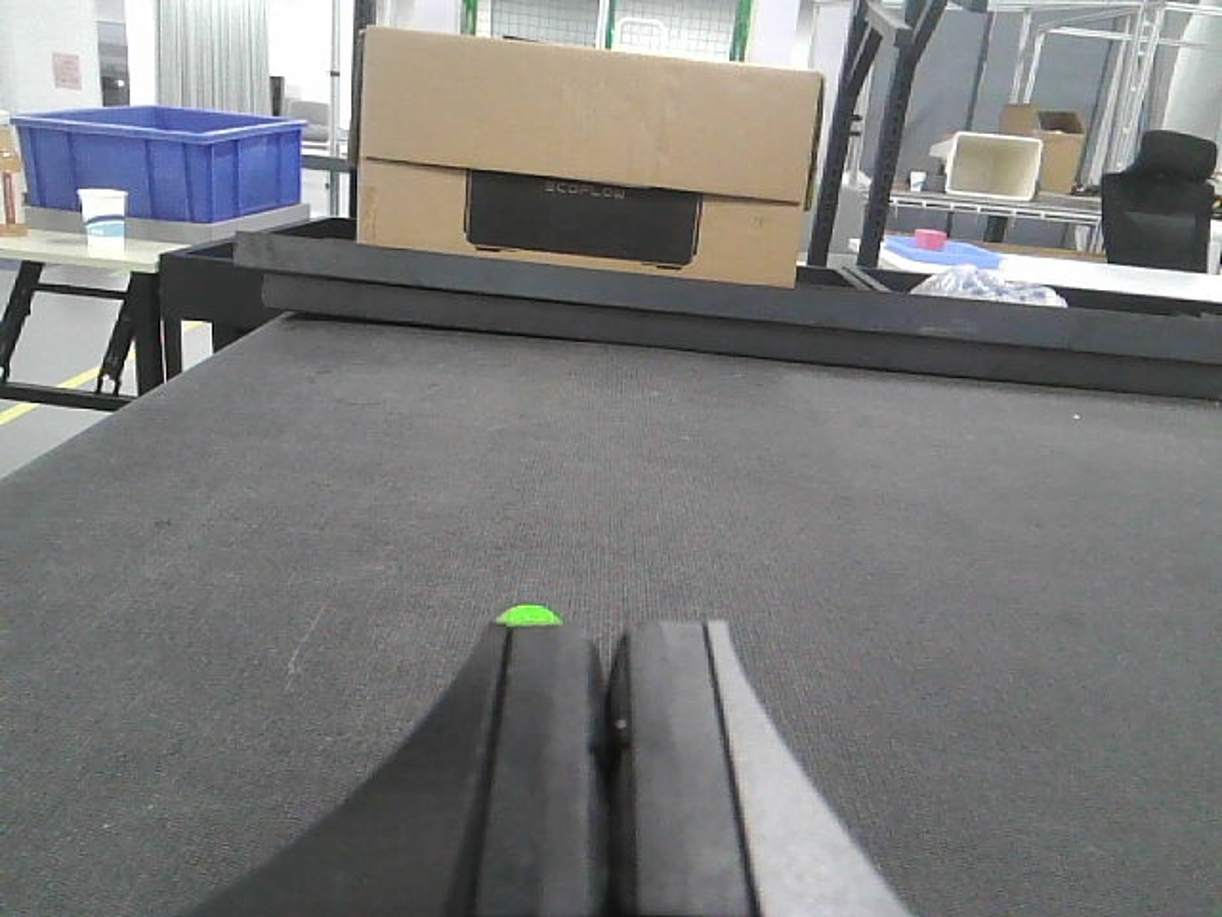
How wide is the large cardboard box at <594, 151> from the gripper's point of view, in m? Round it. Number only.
0.21
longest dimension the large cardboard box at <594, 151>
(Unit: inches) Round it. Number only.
18
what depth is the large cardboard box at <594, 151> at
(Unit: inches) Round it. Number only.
37
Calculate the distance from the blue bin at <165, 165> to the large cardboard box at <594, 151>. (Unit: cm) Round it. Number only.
84
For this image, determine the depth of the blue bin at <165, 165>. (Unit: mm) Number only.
1468
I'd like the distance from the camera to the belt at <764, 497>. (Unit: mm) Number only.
623
